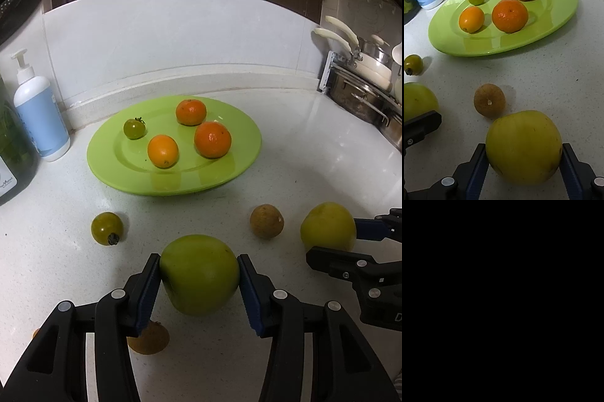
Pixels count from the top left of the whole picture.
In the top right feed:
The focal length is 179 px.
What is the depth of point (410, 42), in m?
0.255
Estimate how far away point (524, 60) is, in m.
0.185
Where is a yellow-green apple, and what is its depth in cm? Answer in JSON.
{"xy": [524, 146], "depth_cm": 9.4}
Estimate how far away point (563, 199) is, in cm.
11.5
